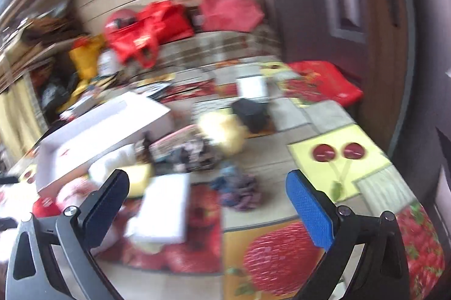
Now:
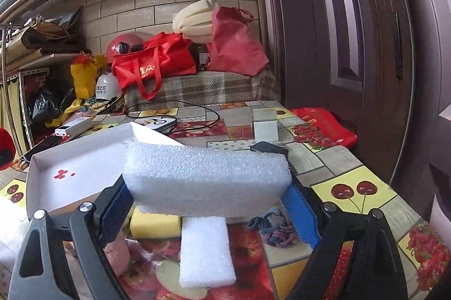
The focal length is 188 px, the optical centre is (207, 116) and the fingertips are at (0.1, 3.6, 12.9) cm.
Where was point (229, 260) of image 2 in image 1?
[181, 219]
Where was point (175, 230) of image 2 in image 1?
[141, 189]
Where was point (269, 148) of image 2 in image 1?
[246, 105]
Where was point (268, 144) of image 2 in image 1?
[247, 101]
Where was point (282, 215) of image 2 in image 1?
[240, 176]
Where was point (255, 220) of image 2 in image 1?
[217, 180]
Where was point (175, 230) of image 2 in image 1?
[141, 190]
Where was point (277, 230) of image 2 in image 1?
[230, 192]
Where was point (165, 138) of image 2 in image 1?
[155, 105]
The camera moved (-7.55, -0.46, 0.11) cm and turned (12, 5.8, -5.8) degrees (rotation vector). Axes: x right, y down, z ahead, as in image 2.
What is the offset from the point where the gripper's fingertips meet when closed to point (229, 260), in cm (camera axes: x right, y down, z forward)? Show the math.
In image 1: (181, 219)
Lens distortion: too large to triangulate
Depth ≈ 13.7 cm
Right of the camera ≈ 2.0 cm
Down from the camera ≈ 13.4 cm
From the fingertips = (right, down, depth) − fingertips = (2.0, 13.4, 13.7) − (0.1, 3.6, 12.9) = (1.9, 9.8, 0.8) cm
Between the fingers? no
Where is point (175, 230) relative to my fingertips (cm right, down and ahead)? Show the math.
In image 1: (141, 189)
Lens distortion: significant, but it mostly cancels in the depth
Without the rotation = (141, 189) rotated by (-12, -5.8, 5.8) degrees = (99, 234)
Disparity in x = 99 − 175 = -76 px
Pixels from centre = 99 − 207 = -108 px
Depth = (focal length × move right − pixels from centre × move ahead) / disparity = (188 × (-7.55) − (-108) × 0.11) / (-76) = (-1419.4 − (-11.88)) / (-76) = -1407.52 / (-76) = 18.5 cm
Right of the camera ≈ -3.6 cm
Down from the camera ≈ 13.0 cm
From the fingertips = (right, down, depth) − fingertips = (-3.6, 13.0, 18.5) − (0.1, 3.6, 12.9) = (-3.7, 9.4, 5.6) cm
Between the fingers? no
